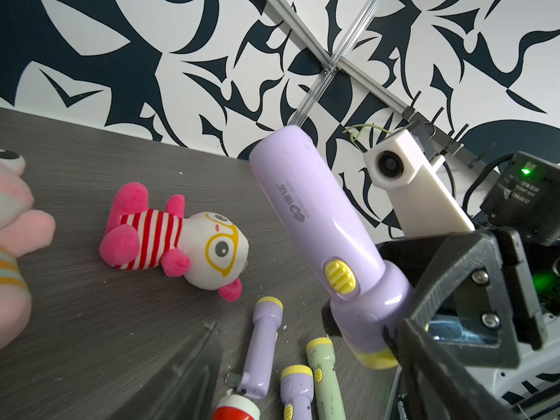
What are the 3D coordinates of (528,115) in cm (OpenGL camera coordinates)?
(63.7, 22.7, -52.2)

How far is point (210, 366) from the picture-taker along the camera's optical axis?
9.0 centimetres

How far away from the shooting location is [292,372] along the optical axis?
1.061ft

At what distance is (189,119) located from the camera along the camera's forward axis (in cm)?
64.6

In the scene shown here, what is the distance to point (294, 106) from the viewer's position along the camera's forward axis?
86.7 cm

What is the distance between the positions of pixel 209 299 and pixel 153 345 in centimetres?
9.5

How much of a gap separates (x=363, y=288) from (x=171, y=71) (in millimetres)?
607

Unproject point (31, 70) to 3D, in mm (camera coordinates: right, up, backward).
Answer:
(-395, 211, -420)

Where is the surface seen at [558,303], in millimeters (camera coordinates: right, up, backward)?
(235, -75, -173)

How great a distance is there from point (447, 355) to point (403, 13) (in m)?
0.947

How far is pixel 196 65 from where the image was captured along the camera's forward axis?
56.4 cm

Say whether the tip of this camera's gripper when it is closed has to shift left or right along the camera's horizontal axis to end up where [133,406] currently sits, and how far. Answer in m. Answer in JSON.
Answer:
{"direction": "left", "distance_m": 0.045}

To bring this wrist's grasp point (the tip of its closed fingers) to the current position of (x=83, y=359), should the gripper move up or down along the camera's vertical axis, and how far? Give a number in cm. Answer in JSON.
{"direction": "down", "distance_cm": 8.8}

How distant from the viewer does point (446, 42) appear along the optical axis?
0.623 m

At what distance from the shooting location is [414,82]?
0.673 meters

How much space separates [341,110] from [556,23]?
570 mm

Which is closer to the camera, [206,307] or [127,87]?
[206,307]

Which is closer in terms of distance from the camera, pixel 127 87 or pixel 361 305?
pixel 361 305

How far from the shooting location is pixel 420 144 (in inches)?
6.21

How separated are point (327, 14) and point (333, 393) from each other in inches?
34.08

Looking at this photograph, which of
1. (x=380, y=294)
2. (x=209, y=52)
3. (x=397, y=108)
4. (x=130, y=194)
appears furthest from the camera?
(x=397, y=108)

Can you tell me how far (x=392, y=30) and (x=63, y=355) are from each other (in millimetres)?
993

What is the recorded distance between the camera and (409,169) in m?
0.148

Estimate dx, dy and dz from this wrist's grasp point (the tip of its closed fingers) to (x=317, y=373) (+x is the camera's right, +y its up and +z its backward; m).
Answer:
(0.049, -0.185, -0.263)

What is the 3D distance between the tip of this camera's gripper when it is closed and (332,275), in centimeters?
2.7

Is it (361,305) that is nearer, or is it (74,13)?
(361,305)

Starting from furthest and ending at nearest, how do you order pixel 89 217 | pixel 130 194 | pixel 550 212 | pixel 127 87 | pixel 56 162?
pixel 127 87 > pixel 56 162 > pixel 89 217 > pixel 130 194 > pixel 550 212
